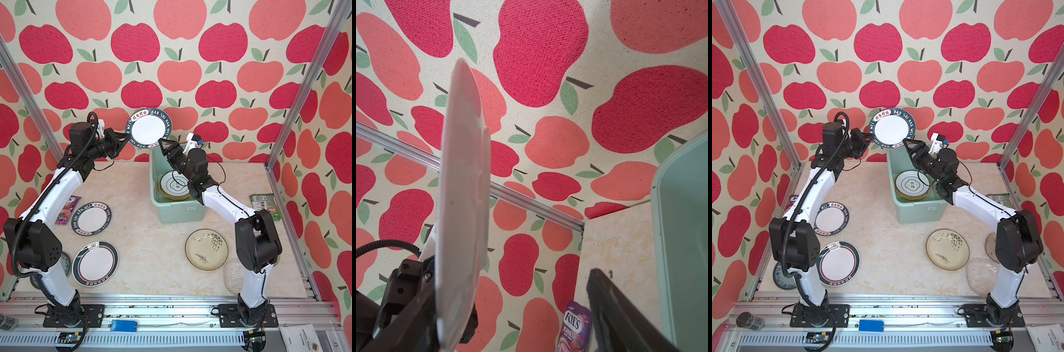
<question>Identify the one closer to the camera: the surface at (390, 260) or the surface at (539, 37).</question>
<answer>surface at (539, 37)</answer>
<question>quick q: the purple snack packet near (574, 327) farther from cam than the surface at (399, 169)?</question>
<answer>No</answer>
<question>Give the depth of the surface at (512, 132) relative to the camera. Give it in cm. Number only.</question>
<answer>47.6</answer>
